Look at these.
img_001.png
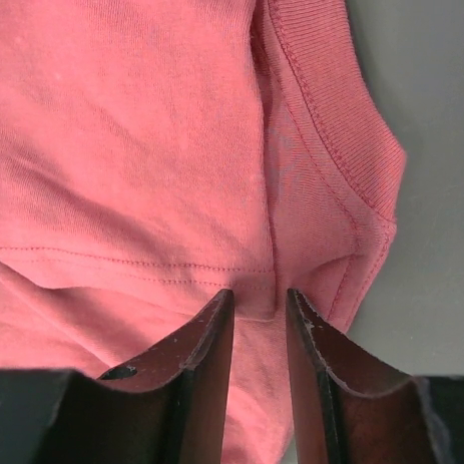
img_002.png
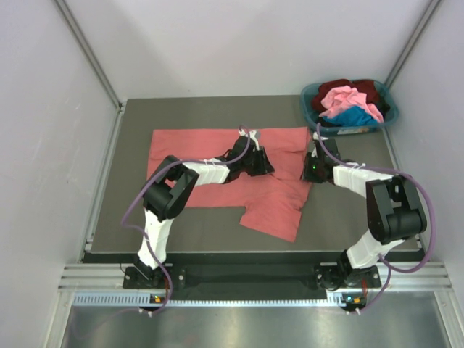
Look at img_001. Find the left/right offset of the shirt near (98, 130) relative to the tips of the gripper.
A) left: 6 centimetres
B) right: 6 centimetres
A
